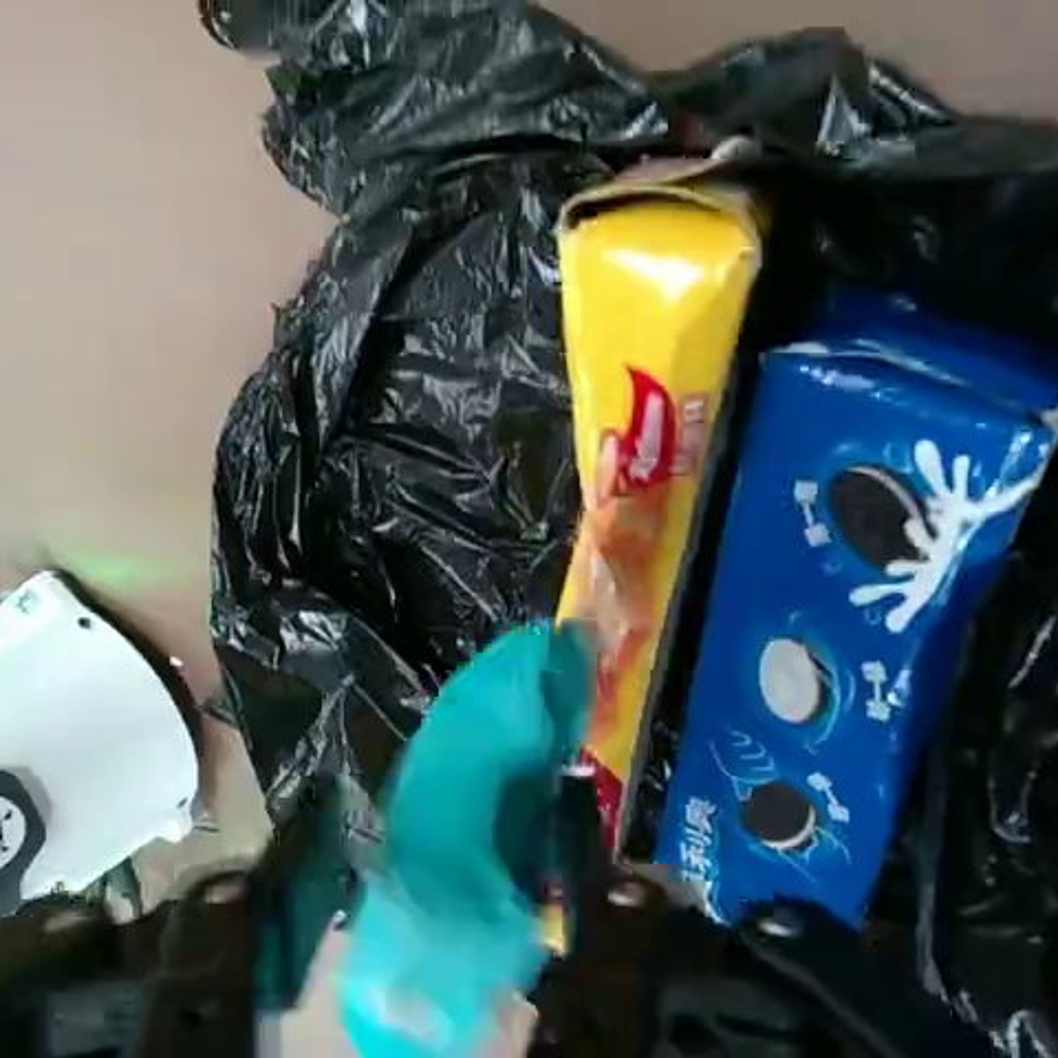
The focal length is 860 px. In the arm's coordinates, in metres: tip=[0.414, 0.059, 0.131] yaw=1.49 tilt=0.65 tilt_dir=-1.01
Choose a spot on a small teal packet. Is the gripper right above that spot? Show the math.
Small teal packet: at (459, 847)
Going straight down, the gripper lands at: (450, 818)
Offset right in the picture: about 0.006 m
Offset up in the picture: about 0.000 m
Picture right, in the arm's axes = (cos(yaw), sin(yaw)) = (cos(1.49), sin(1.49)) = (0.081, 0.997)
Picture up, in the arm's axes = (-sin(yaw), cos(yaw)) = (-0.997, 0.081)
Move = offset right * picture right + offset up * picture up = 0.006 * (0.081, 0.997) + 0.000 * (-0.997, 0.081) = (0.000, 0.006) m
Target = tip + move = (0.414, 0.059) + (0.000, 0.006) = (0.414, 0.065) m
Length of the move = sqrt(0.000^2 + 0.006^2) = 0.006 m
Lined up (within 0.02 m)? 0.006 < 0.02, so yes
